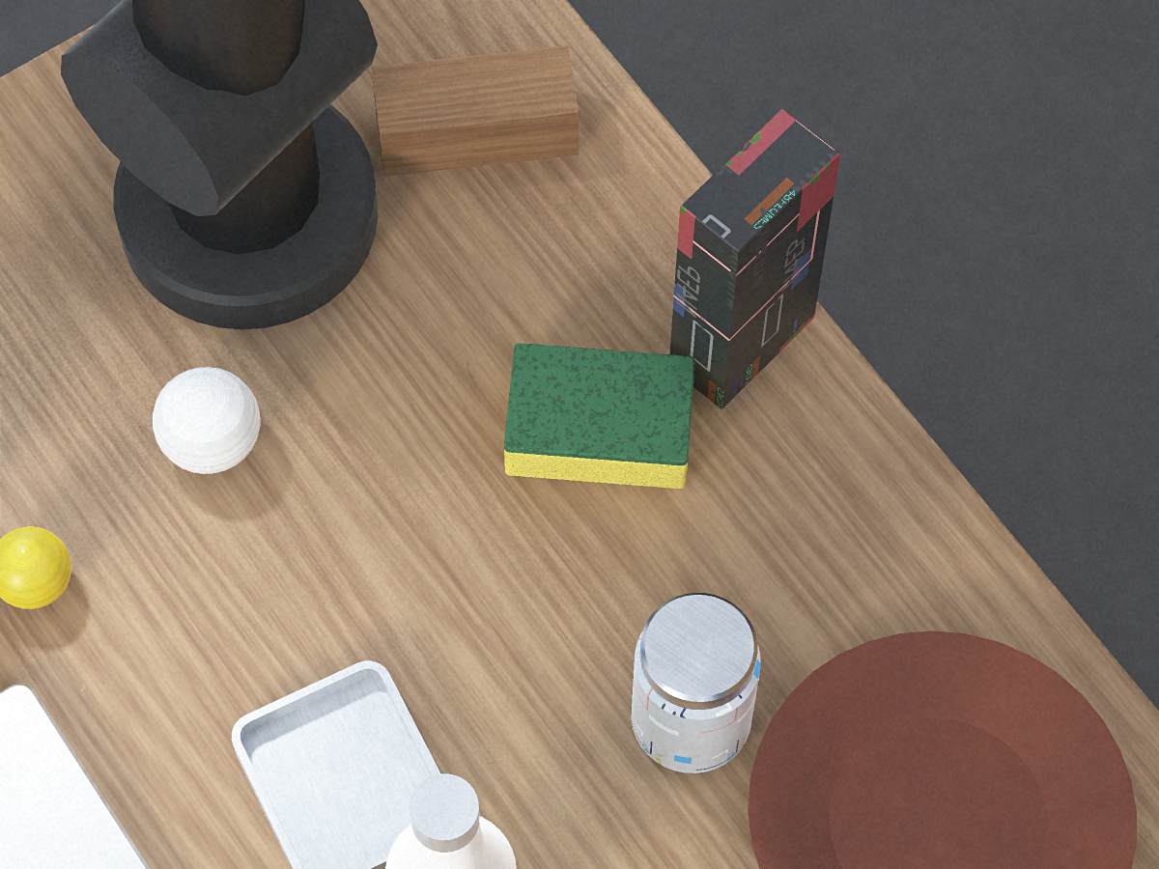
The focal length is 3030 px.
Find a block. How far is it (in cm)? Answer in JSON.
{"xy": [476, 110], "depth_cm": 167.0}
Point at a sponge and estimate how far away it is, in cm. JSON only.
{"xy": [599, 415], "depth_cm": 159.9}
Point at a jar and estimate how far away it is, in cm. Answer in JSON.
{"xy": [694, 683], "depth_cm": 146.1}
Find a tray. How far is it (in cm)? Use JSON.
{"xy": [335, 768], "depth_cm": 154.8}
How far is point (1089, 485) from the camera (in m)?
2.395
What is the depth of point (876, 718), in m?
1.557
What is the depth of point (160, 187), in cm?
156.0
